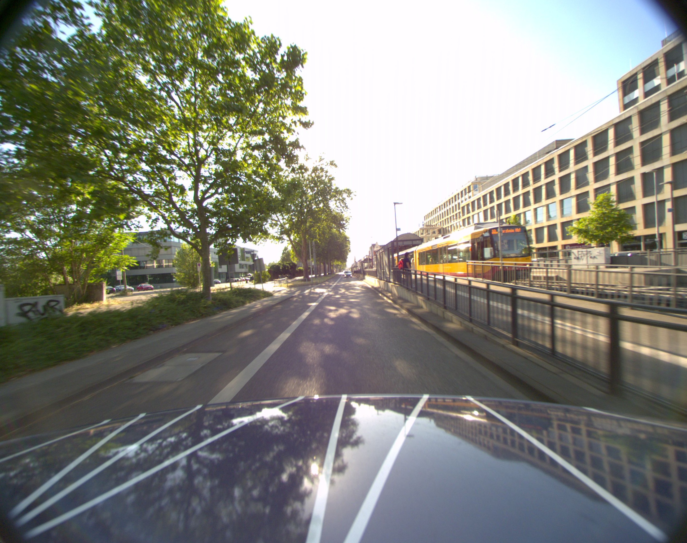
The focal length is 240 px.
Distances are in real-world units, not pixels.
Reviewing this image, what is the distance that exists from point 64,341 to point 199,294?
6005mm

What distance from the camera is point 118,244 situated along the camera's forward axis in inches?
699

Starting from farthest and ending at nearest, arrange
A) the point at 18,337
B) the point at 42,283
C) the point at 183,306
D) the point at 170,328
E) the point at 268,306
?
1. the point at 42,283
2. the point at 268,306
3. the point at 183,306
4. the point at 170,328
5. the point at 18,337

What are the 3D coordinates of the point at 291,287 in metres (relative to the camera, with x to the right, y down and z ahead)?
(-6.21, 1.48, 27.83)

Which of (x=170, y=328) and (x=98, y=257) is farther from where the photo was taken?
(x=98, y=257)

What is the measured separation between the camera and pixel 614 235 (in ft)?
84.2

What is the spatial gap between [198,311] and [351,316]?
19.0 feet

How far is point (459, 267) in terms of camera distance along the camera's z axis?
15.7 meters

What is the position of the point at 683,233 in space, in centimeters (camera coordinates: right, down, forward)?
(3643, -440, 2599)

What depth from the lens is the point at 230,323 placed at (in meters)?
8.07

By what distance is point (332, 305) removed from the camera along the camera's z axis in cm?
1171

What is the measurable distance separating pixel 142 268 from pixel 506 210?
95.9 m

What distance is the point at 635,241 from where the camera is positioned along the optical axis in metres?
30.2

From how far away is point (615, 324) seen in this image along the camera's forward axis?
4.88 m

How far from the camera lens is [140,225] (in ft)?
36.9

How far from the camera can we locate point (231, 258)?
14.9 meters

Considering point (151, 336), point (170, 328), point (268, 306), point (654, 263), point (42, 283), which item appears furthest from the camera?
point (42, 283)

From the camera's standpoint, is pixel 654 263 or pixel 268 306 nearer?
pixel 268 306

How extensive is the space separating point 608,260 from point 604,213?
1590 centimetres

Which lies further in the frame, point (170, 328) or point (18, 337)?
point (170, 328)

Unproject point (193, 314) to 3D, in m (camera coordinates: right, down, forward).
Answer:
(-5.54, 1.47, 8.80)

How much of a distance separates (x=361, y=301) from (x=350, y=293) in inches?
164

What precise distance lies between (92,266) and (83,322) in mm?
15439
